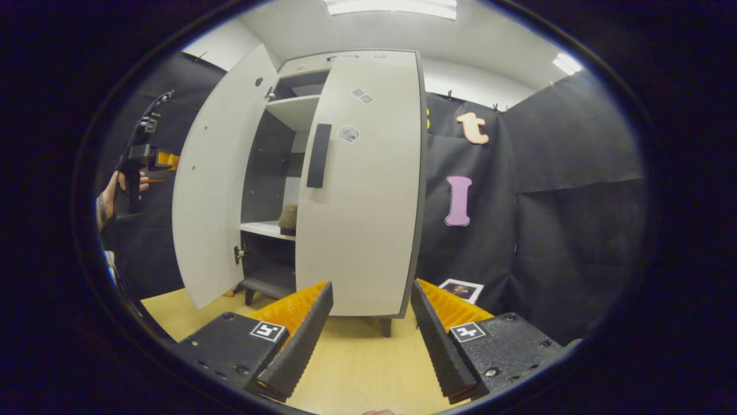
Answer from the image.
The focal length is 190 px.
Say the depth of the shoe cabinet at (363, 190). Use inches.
15.0
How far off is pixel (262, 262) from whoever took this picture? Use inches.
22.4
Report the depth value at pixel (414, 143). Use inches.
15.4
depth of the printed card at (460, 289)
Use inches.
24.0
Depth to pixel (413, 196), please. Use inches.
15.4
